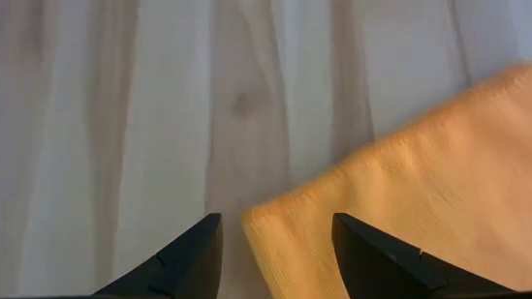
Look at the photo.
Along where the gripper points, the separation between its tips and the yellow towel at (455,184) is 0.041 metres.
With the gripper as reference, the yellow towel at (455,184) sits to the right.
